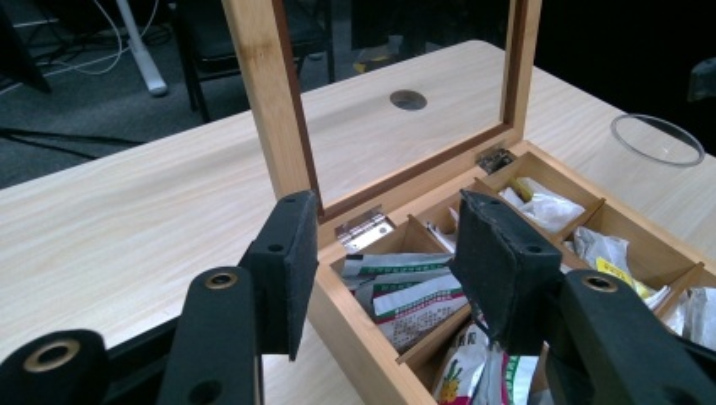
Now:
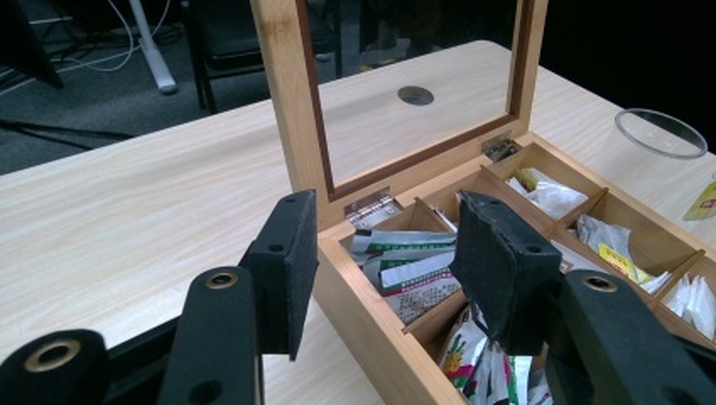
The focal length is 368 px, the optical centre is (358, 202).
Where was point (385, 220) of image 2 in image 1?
[378, 239]
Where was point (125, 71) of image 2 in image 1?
[115, 74]
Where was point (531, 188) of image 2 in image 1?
[526, 198]
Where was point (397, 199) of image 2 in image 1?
[390, 218]
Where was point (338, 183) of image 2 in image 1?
[328, 203]
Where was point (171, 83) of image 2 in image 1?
[161, 85]
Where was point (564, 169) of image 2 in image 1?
[560, 179]
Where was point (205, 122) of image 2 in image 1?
[193, 133]
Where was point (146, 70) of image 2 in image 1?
[135, 72]
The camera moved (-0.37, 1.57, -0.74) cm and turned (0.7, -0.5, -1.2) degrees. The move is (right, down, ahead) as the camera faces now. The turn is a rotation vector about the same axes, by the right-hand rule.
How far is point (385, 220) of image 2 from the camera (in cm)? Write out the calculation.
Match in image 1: (378, 239)
Lens distortion: small
With the camera's turn undone = (378, 239) rotated by (-0.7, 0.5, 1.2) degrees = (380, 244)
Parallax in y = 244 - 220 = 24 px
Pixels from centre = 244 - 202 = 42 px
Depth = (focal length * move down - pixels from centre * move ahead) / parallax = (368 * 1.57 - 42 * (-0.74)) / 24 = (577.76 - (-31.08)) / 24 = 608.84 / 24 = 25.4 cm
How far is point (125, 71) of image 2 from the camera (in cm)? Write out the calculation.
Match in image 1: (115, 74)
Lens distortion: small
With the camera's turn undone = (115, 74) rotated by (-0.7, 0.5, 1.2) degrees = (123, 75)
Parallax in y = 75 - 71 = 4 px, too small to triangulate
Depth by eye: about 161.8 cm
